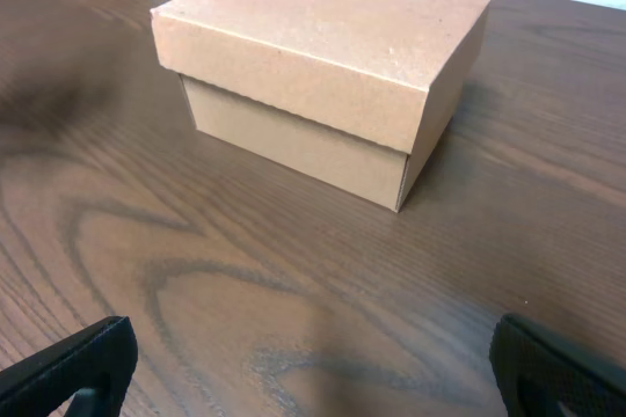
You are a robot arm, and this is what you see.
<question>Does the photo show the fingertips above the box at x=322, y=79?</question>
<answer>no</answer>
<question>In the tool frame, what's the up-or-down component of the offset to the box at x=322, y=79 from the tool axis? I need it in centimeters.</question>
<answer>up: 4.9</answer>
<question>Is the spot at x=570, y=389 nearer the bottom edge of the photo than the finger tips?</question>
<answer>yes</answer>
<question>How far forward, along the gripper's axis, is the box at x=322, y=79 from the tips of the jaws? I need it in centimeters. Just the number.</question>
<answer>15.1</answer>
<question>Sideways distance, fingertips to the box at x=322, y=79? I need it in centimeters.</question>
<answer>right: 0.6</answer>
